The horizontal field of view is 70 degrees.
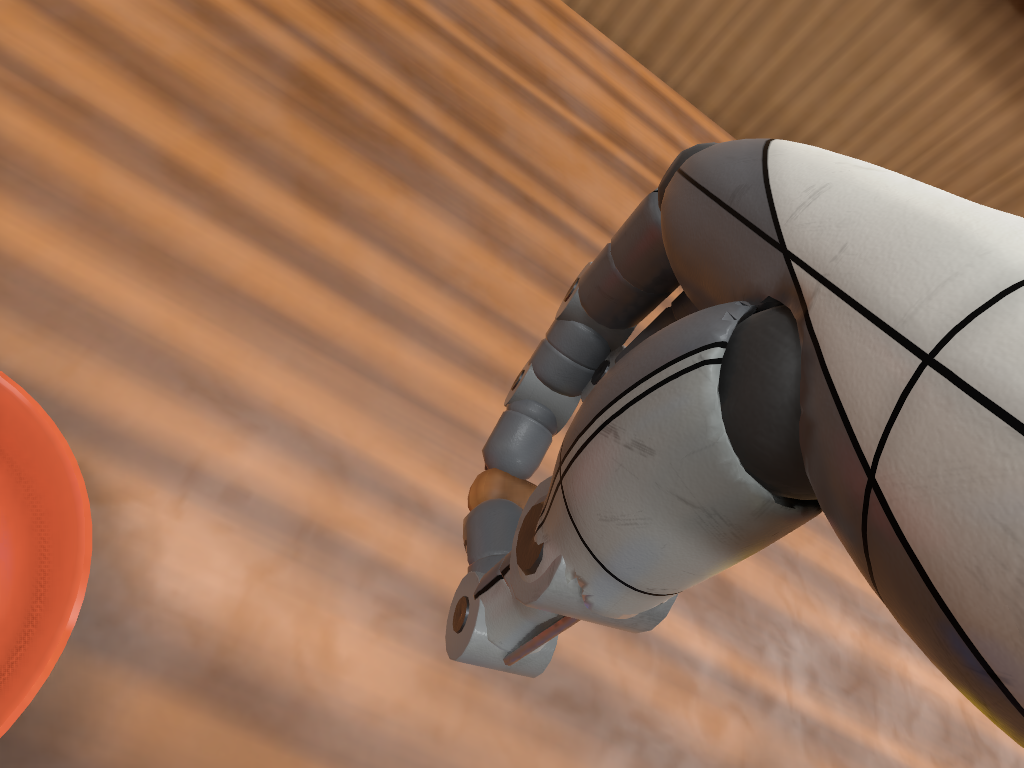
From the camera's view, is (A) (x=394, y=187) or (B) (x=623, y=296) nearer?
(B) (x=623, y=296)

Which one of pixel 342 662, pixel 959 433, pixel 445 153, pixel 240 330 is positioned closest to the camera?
pixel 959 433

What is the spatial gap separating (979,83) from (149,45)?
4.670 feet

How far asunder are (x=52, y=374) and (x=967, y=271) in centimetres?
31.6

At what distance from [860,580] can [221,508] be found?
0.423 meters

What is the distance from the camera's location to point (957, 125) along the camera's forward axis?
136.5 cm

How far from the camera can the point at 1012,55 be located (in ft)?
4.119

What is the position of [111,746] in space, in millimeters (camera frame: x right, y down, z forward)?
(-136, 123, 246)

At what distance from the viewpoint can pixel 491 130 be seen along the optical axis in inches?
20.24

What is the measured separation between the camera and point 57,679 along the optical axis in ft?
0.808

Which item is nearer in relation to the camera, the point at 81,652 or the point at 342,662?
the point at 81,652

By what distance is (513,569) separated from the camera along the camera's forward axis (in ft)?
0.419

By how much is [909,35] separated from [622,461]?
4.896 ft

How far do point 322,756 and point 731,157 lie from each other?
26.5cm

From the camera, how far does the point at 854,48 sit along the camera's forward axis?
1.306 metres

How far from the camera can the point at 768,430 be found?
0.082m

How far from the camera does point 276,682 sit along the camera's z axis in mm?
281

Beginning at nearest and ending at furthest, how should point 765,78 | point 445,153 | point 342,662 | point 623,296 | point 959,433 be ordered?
point 959,433, point 623,296, point 342,662, point 445,153, point 765,78

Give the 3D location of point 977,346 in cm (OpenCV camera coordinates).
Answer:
(3.9, -0.3, 6.1)

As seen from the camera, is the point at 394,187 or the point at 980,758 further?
the point at 980,758

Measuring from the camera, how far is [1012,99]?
1309mm

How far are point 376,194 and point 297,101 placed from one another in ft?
0.236

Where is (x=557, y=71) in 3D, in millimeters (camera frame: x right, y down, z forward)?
(37, -257, 598)
